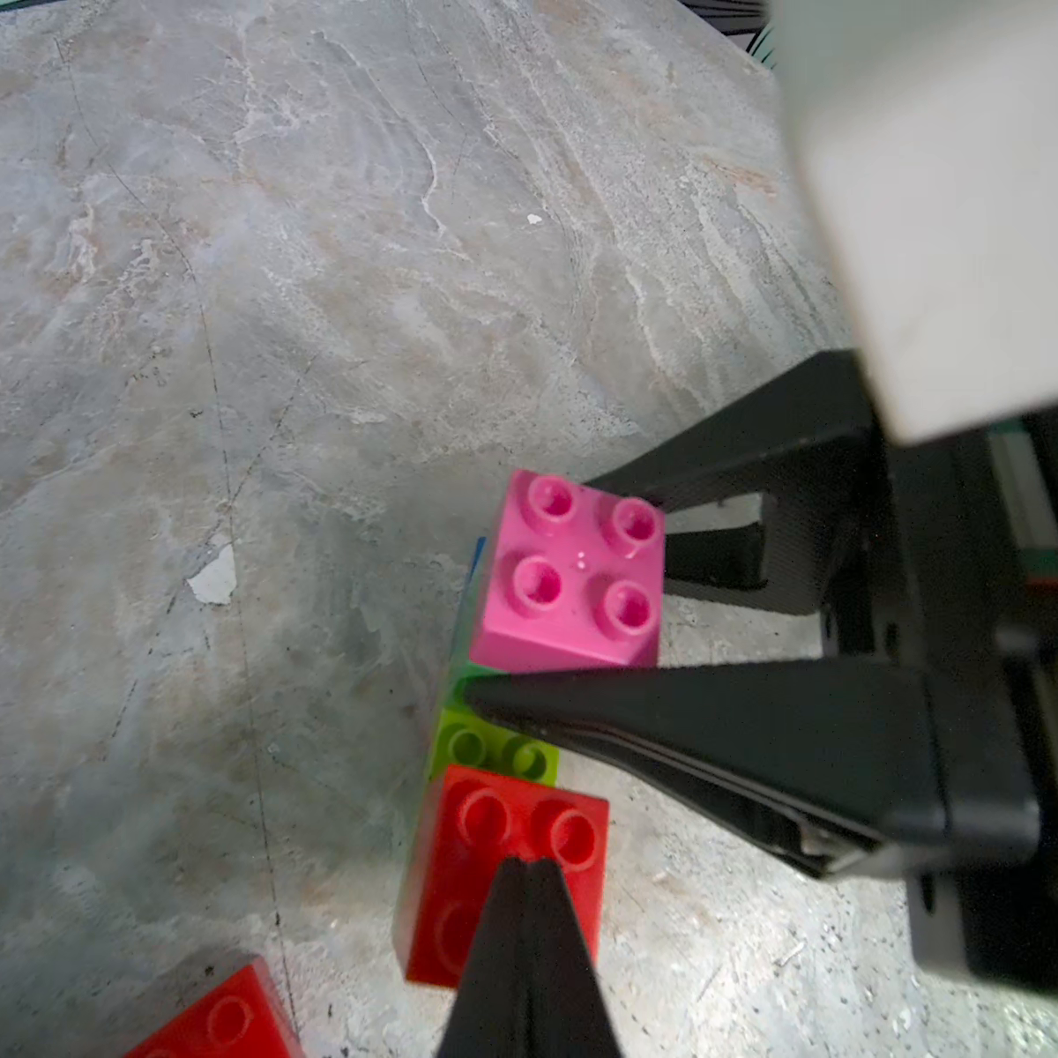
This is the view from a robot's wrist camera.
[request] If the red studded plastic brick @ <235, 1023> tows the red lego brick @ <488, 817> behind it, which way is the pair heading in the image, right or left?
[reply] left
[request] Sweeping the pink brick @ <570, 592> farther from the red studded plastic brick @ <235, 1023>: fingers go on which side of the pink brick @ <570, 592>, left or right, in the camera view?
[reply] left
